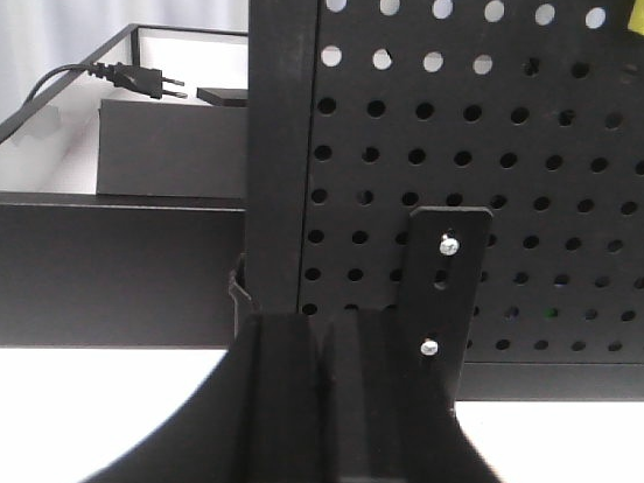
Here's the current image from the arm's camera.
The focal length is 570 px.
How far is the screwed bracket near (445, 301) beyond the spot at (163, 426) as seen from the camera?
0.146 meters.
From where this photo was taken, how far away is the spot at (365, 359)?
0.093 meters.
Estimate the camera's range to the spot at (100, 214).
0.231 meters.
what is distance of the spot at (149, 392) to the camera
0.247 meters.
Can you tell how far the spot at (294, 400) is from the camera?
0.084 meters.
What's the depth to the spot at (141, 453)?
0.069 meters.
